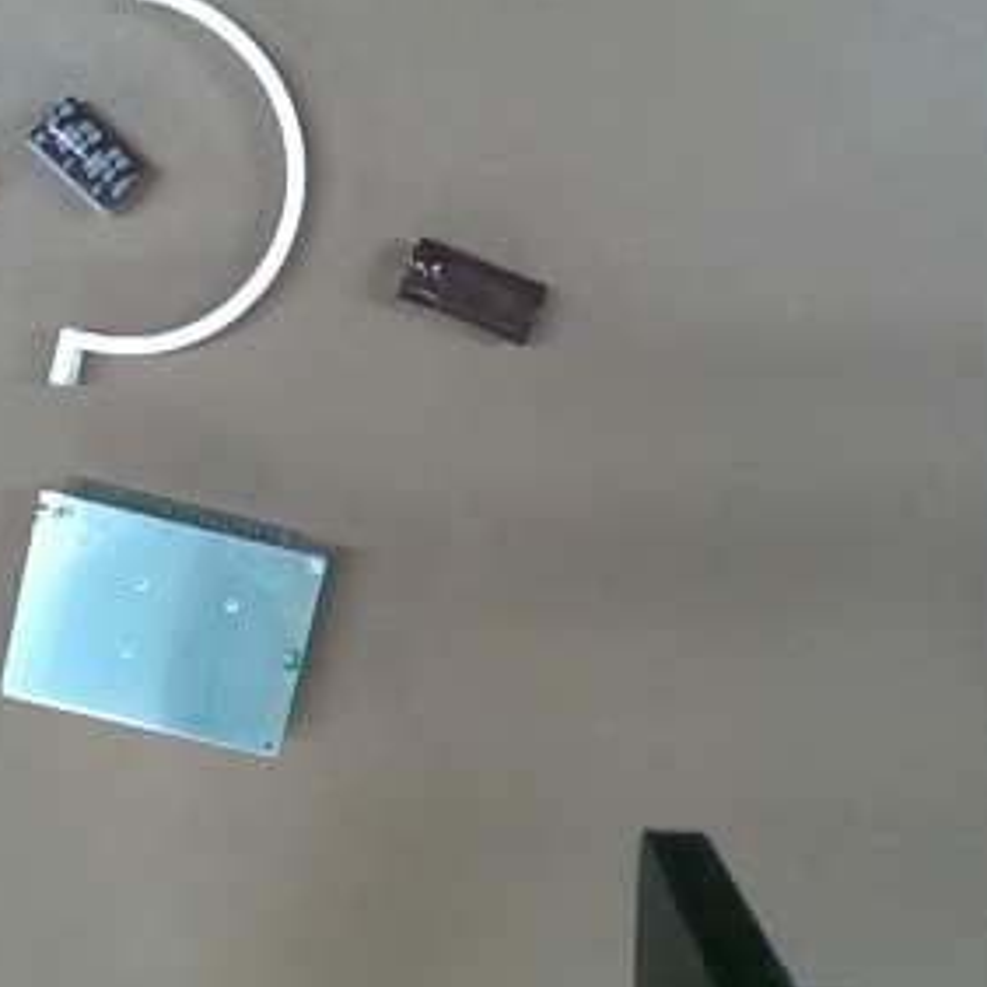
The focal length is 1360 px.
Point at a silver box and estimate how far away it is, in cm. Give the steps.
Pixel: (159, 607)
Opposite edges: (23, 582), (306, 648)
Apparent span = √((306 - 23)² + (648 - 582)²) = 291 px
Real span ≈ 13.0 cm
Depth = focal length · real span / apparent span = 1360 · 13.0 / 291 = 60.8 cm
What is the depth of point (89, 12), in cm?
60.2
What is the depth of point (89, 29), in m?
0.603
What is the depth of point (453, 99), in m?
0.608
